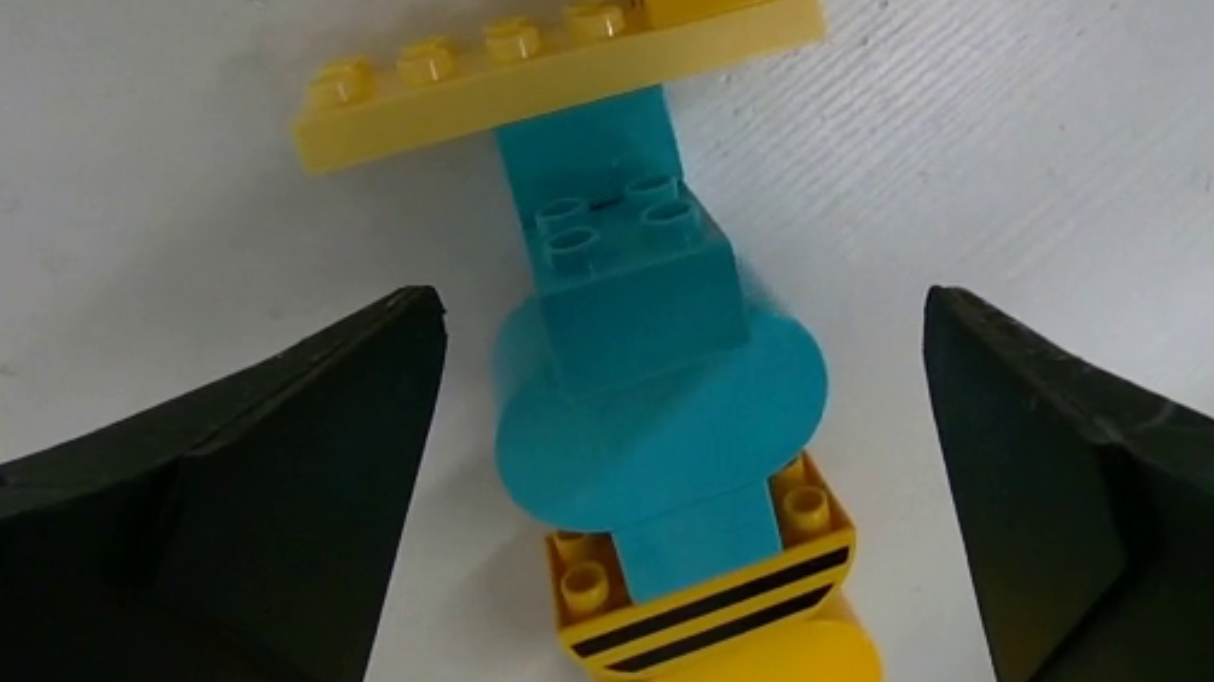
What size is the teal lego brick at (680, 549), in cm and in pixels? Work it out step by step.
Physical size ~ 3.1 cm
Edges: (623, 568), (774, 518)
Size in pixels = sqrt((774 - 623)**2 + (568 - 518)**2) = 159 px
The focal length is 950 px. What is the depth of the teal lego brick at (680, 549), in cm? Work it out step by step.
Depth = focal length * physical size / size in pixels = 950 * 3.1 / 159 = 18.5 cm
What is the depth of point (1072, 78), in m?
0.227
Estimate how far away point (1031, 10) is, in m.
0.219
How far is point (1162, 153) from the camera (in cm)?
24.0
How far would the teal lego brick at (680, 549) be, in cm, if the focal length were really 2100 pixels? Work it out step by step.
Depth = focal length * physical size / size in pixels = 2100 * 3.1 / 159 = 40.9 cm
